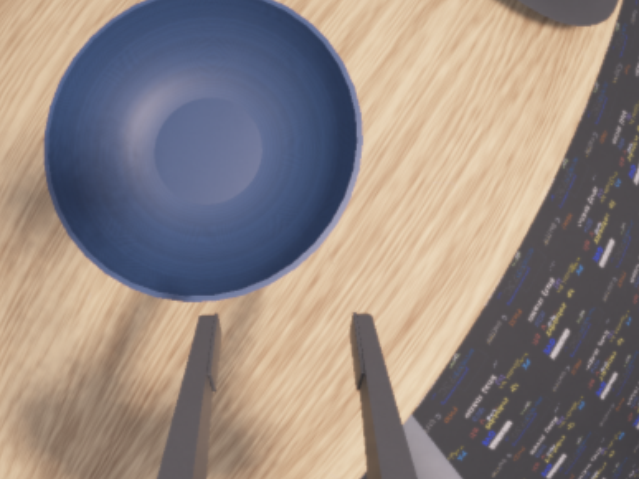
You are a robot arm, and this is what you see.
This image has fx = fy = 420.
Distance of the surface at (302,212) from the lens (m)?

0.232 m from the camera.

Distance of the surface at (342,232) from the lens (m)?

0.261 m from the camera.

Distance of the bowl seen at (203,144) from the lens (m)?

0.244 m from the camera.

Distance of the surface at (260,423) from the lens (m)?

0.258 m from the camera.

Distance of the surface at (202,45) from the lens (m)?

0.227 m from the camera.

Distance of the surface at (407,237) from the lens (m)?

0.267 m from the camera.

